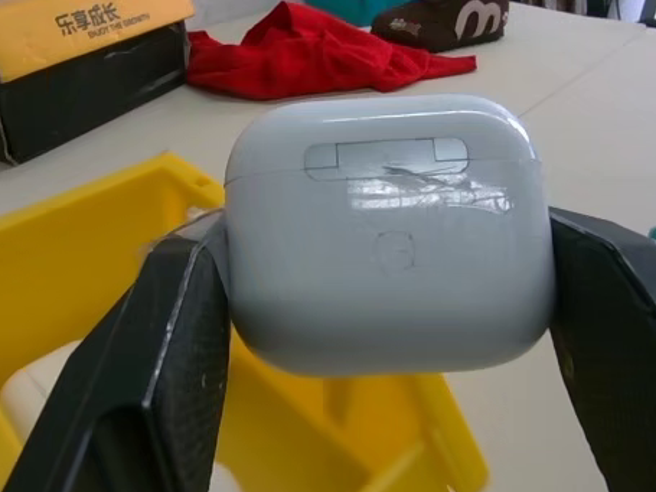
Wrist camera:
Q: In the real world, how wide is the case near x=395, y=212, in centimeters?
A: 5.1 centimeters
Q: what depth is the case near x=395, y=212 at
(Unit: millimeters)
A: 88 millimeters
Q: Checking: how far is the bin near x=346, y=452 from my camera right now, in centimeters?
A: 20.5 centimeters
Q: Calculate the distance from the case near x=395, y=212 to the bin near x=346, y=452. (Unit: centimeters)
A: 14.7 centimeters
